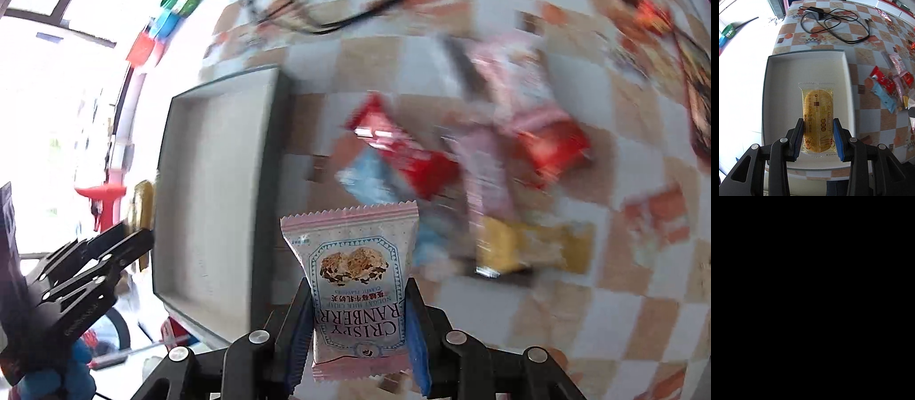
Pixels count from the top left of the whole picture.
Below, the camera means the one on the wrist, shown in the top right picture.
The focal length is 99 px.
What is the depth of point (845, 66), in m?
0.24
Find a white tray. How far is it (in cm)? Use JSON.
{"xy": [804, 70], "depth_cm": 25.4}
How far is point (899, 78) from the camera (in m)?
0.24
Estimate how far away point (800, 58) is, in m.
0.26
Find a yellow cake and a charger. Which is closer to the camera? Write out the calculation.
Yellow cake: at (817, 114), depth ≈ 11.6 cm
Charger: at (817, 14), depth ≈ 26.6 cm
Compare the depths: 11.6 < 26.6
Closer to the camera: yellow cake
